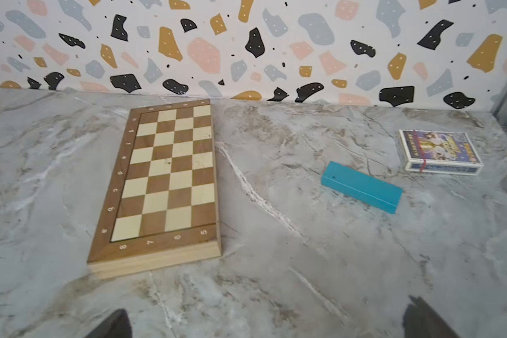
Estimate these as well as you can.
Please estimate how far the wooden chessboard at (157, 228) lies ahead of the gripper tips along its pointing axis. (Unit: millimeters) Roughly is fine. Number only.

158

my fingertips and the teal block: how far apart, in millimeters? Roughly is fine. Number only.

255

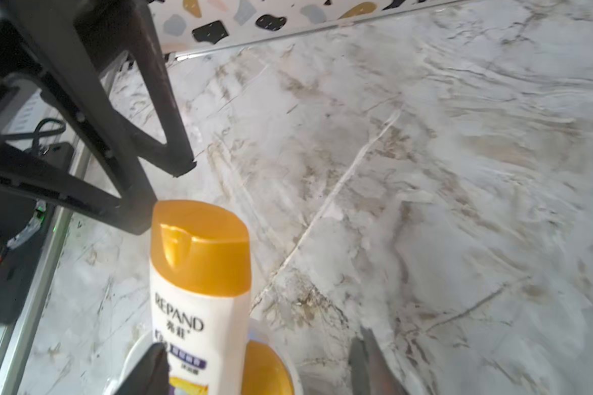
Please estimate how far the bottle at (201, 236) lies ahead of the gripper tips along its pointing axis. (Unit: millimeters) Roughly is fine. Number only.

24

